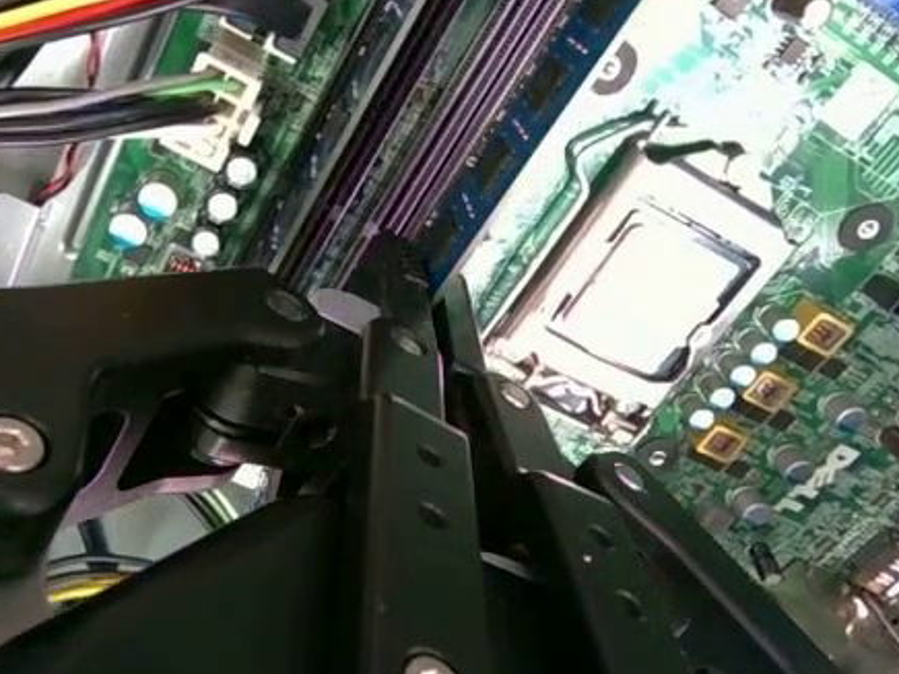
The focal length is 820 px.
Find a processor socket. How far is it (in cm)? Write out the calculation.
Location: (669, 252)
Opposite edges: (576, 382), (718, 182)
Apparent size = √((718 − 576)² + (382 − 182)²) = 245 px
True size ≈ 5.5 cm
Depth = focal length × true size / apparent size = 820 × 5.5 / 245 = 18.4 cm
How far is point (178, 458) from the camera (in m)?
0.11
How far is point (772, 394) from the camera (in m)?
0.20
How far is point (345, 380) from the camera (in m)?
0.12
